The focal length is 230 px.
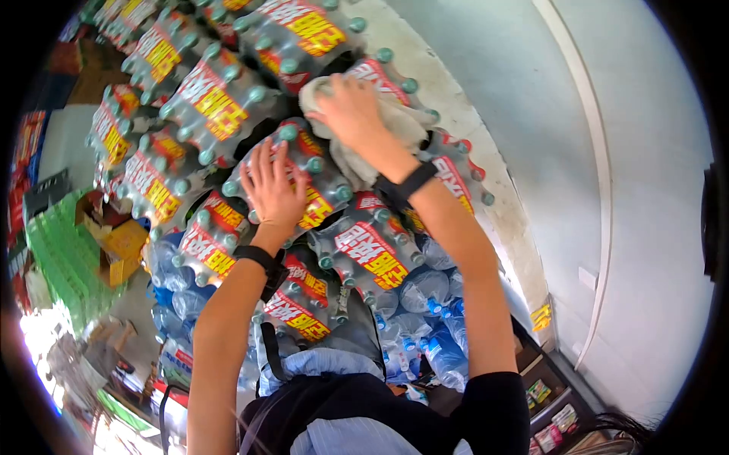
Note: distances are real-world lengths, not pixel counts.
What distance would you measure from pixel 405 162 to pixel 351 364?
0.371 m

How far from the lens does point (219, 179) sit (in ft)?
1.411

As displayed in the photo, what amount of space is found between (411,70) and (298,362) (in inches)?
27.78

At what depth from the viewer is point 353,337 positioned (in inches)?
20.67

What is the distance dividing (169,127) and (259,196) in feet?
1.002

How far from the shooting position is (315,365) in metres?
0.375

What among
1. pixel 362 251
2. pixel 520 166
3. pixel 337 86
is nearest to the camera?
pixel 337 86

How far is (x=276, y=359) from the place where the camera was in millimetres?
373

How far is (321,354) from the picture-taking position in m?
0.386

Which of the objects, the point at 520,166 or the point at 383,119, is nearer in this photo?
the point at 383,119

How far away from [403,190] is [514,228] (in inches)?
26.09

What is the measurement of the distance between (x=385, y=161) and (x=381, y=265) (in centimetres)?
22.6

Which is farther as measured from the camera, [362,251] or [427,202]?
[362,251]

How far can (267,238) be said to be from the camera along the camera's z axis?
326mm

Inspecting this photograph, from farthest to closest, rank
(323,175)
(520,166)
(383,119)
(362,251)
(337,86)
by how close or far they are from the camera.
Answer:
1. (520,166)
2. (362,251)
3. (323,175)
4. (383,119)
5. (337,86)

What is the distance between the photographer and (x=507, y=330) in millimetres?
208

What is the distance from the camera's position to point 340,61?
0.361m

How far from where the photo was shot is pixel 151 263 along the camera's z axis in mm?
697

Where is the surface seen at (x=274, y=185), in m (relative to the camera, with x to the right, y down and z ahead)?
(-0.132, -0.056, 0.329)

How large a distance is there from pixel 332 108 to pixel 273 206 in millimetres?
170

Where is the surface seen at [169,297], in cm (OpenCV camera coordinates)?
(-97.2, 37.2, 82.6)

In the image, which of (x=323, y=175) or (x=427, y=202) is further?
(x=323, y=175)

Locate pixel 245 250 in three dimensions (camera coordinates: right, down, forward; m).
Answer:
(-0.165, 0.038, 0.296)
